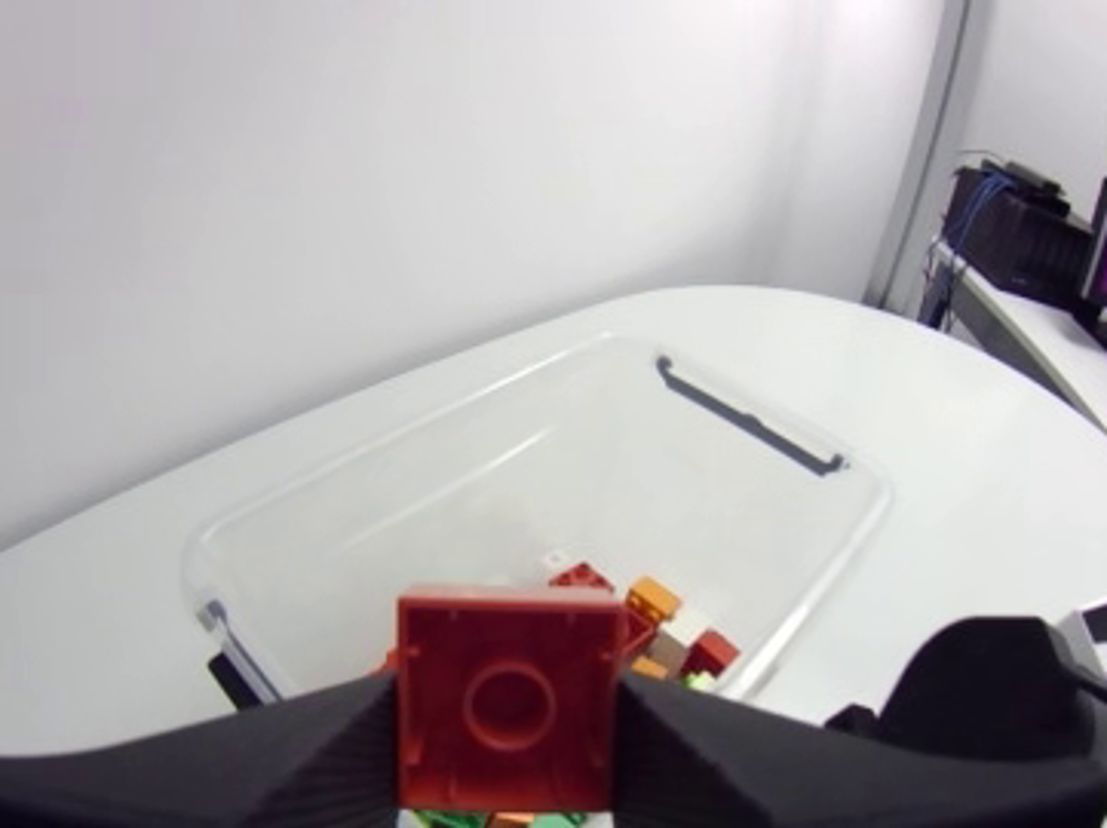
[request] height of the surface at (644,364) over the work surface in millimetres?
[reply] Approx. 166 millimetres
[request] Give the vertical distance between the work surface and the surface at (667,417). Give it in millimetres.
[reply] Approx. 140 millimetres
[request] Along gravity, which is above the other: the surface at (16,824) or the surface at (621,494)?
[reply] The surface at (16,824)
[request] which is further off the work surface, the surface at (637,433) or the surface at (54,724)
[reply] The surface at (637,433)
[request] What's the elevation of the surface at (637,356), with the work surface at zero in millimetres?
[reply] Approx. 168 millimetres
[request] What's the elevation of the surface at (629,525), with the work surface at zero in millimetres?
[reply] Approx. 54 millimetres
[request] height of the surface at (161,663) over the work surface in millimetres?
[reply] Approx. 0 millimetres
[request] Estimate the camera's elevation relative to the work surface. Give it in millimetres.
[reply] Approx. 362 millimetres
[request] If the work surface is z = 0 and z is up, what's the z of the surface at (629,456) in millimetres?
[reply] Approx. 104 millimetres
